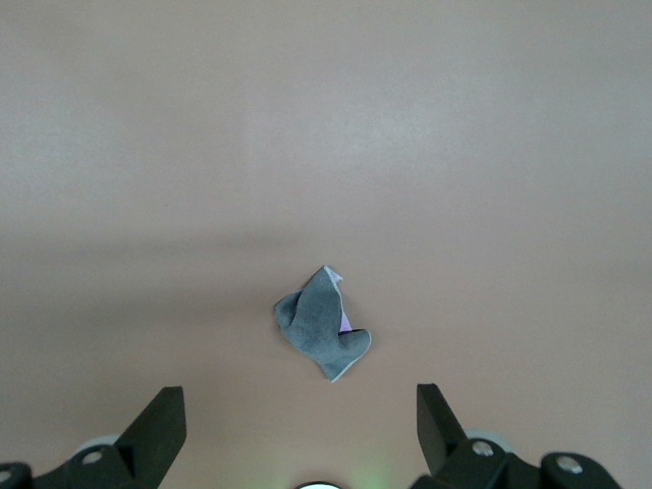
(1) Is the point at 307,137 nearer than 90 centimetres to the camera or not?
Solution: yes
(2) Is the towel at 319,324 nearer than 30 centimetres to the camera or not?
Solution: no
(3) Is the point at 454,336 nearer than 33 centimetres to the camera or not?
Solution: no
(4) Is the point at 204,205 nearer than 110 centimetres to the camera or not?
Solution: yes
